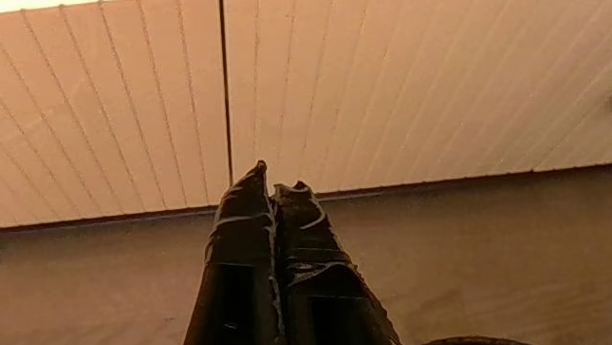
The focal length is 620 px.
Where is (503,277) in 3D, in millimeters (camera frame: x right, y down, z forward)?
(203, 112, 676)

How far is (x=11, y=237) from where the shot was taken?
62.5cm

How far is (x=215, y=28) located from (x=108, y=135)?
4.84 inches

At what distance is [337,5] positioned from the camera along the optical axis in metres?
0.354

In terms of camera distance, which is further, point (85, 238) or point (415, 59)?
point (85, 238)

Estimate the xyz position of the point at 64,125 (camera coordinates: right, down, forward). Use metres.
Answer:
(-0.161, -0.032, 0.394)

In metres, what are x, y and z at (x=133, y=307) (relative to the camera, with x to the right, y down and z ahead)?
(-0.179, 0.139, 0.610)

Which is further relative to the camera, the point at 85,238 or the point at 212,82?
the point at 85,238

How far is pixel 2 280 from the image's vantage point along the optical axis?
60.4 centimetres

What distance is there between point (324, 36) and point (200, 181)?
18.3 centimetres

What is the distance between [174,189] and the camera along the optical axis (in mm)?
505

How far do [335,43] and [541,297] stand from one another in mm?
421

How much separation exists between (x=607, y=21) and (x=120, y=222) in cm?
46.7

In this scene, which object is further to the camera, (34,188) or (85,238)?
(85,238)

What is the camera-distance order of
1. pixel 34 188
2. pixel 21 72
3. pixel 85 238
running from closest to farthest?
pixel 21 72 < pixel 34 188 < pixel 85 238

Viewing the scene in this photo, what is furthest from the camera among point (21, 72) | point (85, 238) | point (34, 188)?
point (85, 238)

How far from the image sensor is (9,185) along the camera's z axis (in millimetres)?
448

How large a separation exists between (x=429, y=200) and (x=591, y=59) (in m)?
0.276

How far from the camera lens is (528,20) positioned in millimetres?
403

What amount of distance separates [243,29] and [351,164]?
0.202 meters

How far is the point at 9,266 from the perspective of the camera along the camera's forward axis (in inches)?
24.05

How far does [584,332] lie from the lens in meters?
0.663

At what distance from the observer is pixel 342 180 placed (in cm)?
55.0
